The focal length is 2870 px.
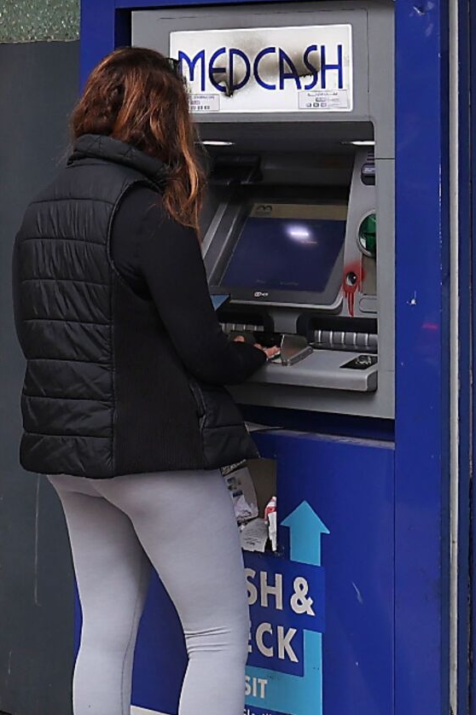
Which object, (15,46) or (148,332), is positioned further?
(15,46)

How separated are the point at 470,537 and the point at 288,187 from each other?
1.02m

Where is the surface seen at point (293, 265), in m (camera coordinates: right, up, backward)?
(0.12, 0.20, -6.34)

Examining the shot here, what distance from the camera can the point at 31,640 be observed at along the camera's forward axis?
7.60 m

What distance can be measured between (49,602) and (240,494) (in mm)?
1308

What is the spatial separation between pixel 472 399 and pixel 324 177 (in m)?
0.75

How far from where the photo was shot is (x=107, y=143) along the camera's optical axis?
5.49 metres

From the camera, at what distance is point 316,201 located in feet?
20.9

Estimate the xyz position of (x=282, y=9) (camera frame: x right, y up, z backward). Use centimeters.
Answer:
(10, 74, -611)

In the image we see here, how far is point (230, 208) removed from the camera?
6.59 meters

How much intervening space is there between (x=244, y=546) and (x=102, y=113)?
1.25 metres

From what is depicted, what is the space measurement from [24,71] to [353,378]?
1845 millimetres

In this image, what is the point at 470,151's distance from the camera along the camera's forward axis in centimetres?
578

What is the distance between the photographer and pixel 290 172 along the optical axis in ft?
21.1

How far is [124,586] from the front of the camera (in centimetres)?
582

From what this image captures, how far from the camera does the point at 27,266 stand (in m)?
5.61

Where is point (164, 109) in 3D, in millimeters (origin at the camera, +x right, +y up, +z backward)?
(-142, 476, -5518)

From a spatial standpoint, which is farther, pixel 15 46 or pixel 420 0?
pixel 15 46

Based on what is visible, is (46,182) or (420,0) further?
(46,182)

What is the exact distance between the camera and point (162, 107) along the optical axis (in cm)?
552

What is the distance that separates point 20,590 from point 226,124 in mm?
1830
